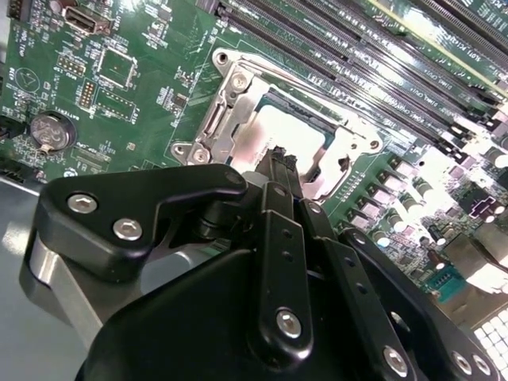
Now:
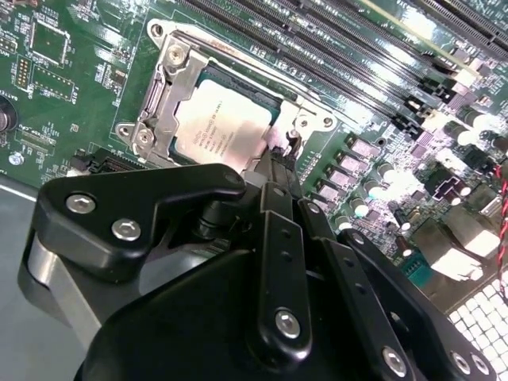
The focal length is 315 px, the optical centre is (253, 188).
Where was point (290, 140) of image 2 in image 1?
[339, 160]
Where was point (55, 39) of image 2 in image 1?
[122, 64]
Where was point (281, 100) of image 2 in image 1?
[334, 125]
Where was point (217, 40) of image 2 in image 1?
[278, 69]
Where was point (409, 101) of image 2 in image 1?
[452, 127]
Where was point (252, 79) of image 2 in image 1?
[307, 105]
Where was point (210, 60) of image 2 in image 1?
[271, 87]
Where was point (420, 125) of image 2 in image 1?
[461, 150]
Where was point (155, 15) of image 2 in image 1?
[221, 44]
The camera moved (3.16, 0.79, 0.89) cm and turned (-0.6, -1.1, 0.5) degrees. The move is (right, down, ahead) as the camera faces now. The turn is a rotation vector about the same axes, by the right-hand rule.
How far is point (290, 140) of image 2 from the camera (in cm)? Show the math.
Same point in image 1: (339, 160)
Lens distortion: small
With the camera's turn undone = (339, 160) rotated by (0.6, 1.1, -0.5) degrees = (345, 156)
Shift in x = 345 - 290 = 55 px
Pixels from centre = 345 - 253 = 92 px
Depth = (focal length × move right - pixels from centre × move ahead) / shift = (315 × 3.16 - 92 × 0.89) / 55 = (995.4 - 81.88) / 55 = 913.52 / 55 = 16.6 cm
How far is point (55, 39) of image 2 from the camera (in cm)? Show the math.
Same point in image 1: (122, 64)
Lens distortion: small
With the camera's turn undone = (122, 64) rotated by (0.6, 1.1, -0.5) degrees = (127, 62)
Shift in x = 127 - 55 = 72 px
Pixels from centre = 127 - 253 = -126 px
Depth = (focal length × move right - pixels from centre × move ahead) / shift = (315 × 3.16 - (-126) × 0.89) / 72 = (995.4 - (-112.14)) / 72 = 1107.54 / 72 = 15.4 cm
